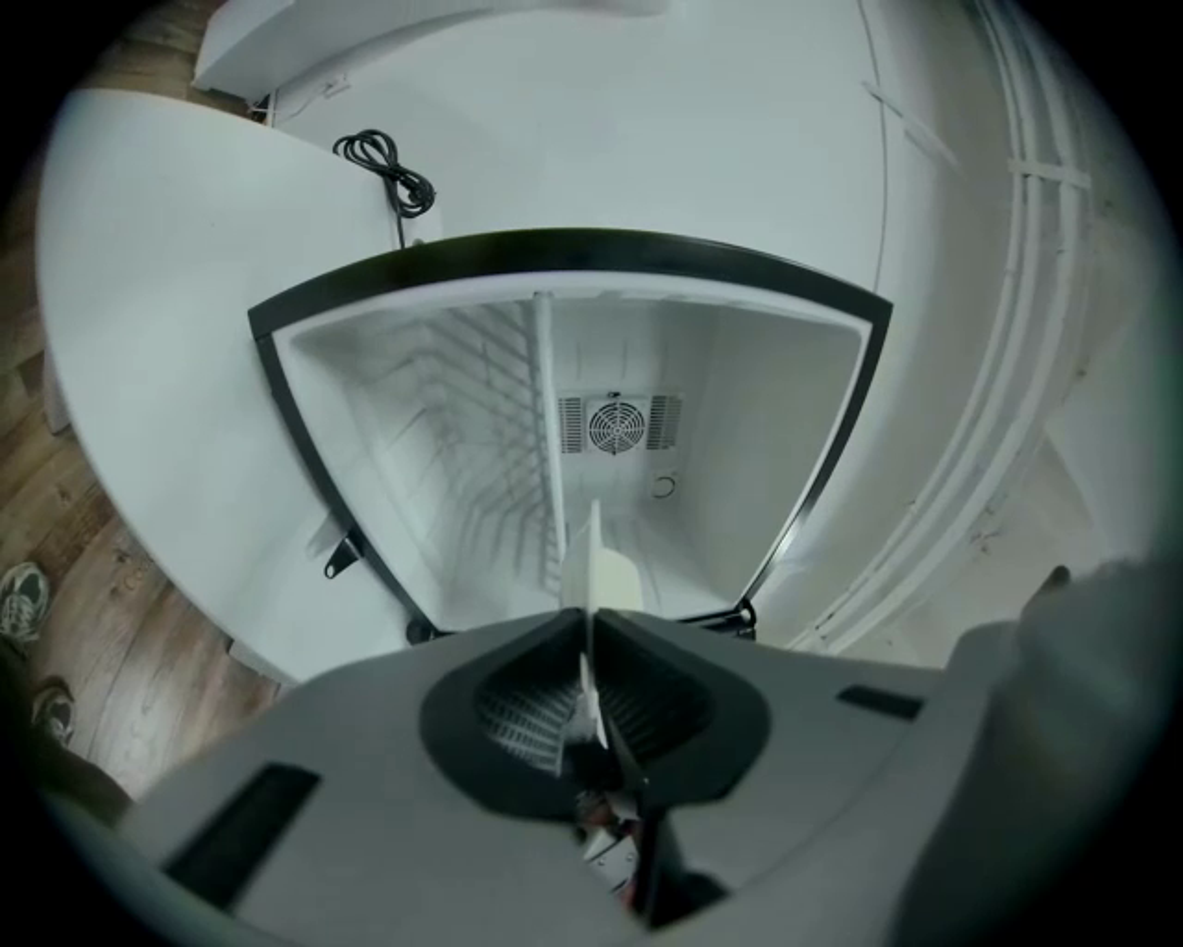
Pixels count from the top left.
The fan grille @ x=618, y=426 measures 8.2 cm across.
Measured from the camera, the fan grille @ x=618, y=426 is 39.8 cm away.
